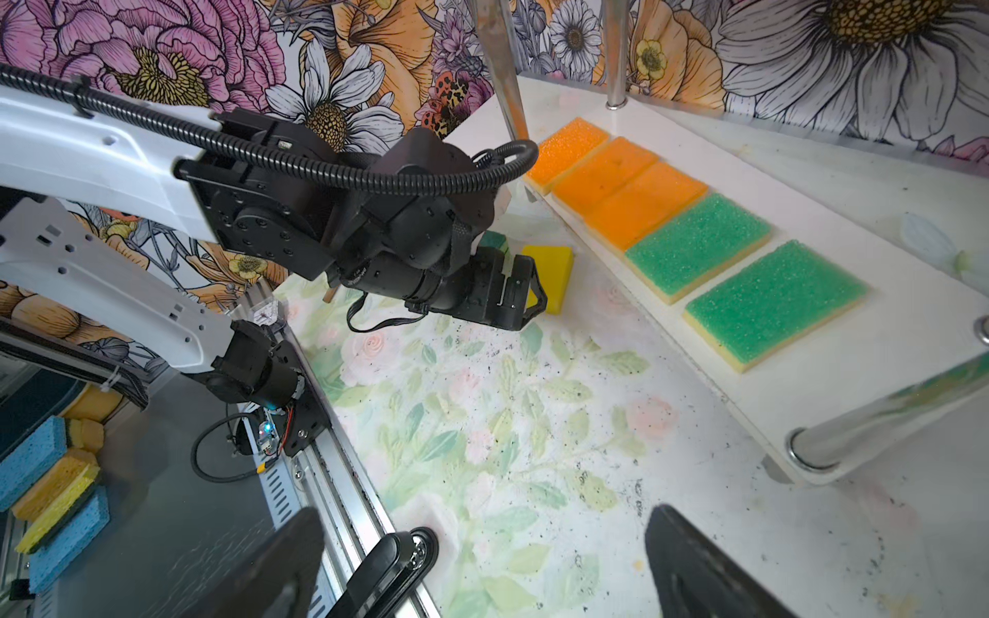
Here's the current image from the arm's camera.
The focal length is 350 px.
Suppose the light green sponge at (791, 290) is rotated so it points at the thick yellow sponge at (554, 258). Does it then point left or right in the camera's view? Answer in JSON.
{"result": "left"}
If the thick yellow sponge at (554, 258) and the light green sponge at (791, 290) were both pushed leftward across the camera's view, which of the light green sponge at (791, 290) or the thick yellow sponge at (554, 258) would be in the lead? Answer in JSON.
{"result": "the thick yellow sponge"}
